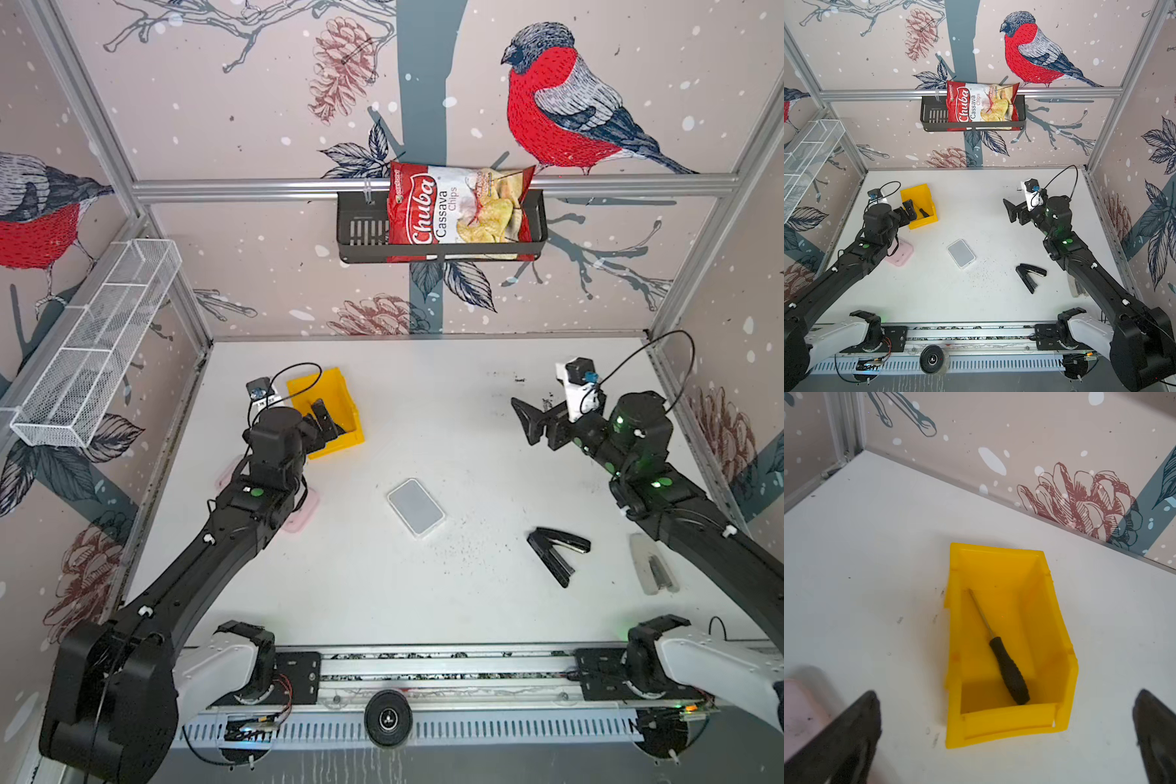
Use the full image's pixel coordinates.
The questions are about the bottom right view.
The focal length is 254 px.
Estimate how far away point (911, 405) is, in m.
0.444
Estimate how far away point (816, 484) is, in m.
0.454
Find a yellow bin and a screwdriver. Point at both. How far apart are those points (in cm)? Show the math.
Yellow bin: at (1052, 610), depth ~ 27.9 cm
Screwdriver: at (1007, 659), depth ~ 29.3 cm
Difference in the image plane ~ 7.4 cm
Depth difference = 29.3 - 27.9 = 1.4 cm
Straight-line distance = sqrt(difference in the image plane**2 + depth difference**2) = sqrt(7.4**2 + 1.4**2) = 7.5 cm
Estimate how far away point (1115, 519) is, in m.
0.514
